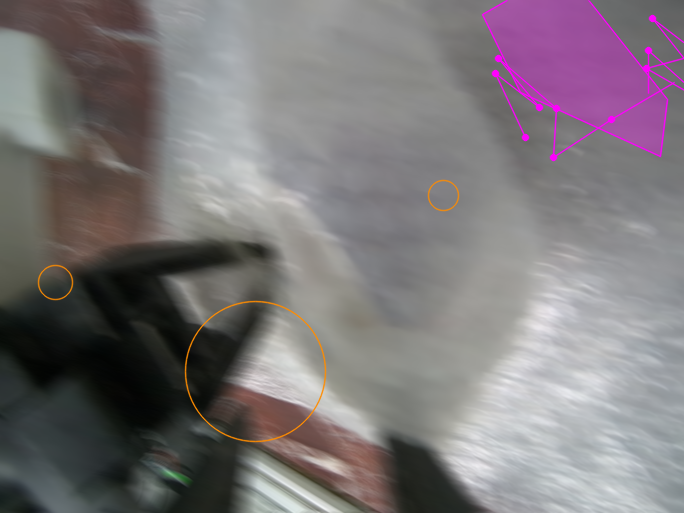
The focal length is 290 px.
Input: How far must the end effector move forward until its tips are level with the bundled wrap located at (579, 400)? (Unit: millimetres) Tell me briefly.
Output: About 41 millimetres, forward only.
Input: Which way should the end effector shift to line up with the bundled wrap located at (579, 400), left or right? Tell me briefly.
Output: Confirmed: right.
